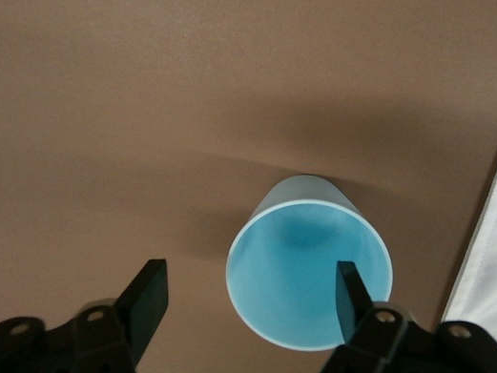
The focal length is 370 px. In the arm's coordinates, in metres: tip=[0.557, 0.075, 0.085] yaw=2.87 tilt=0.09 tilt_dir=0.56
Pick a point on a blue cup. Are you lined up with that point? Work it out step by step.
Blue cup: pixel (305, 228)
Going straight down, the gripper lands at: (263, 231)
Gap right in the picture ≈ 0.026 m
Gap up in the picture ≈ -0.004 m
Picture right, in the arm's axes = (cos(yaw), sin(yaw)) = (cos(2.87), sin(2.87)) = (-0.963, 0.268)
Picture up, in the arm's axes = (-sin(yaw), cos(yaw)) = (-0.268, -0.963)
Move = gap right * picture right + gap up * picture up = 0.026 * (-0.963, 0.268) + (-0.004) * (-0.268, -0.963) = (-0.024, 0.011) m
Target = tip + move = (0.557, 0.075) + (-0.024, 0.011) = (0.533, 0.086) m
Length of the move = sqrt((-0.024)^2 + 0.011^2) = 0.026 m
Lined up (within 0.02 m)? 0.026 >= 0.02, so no
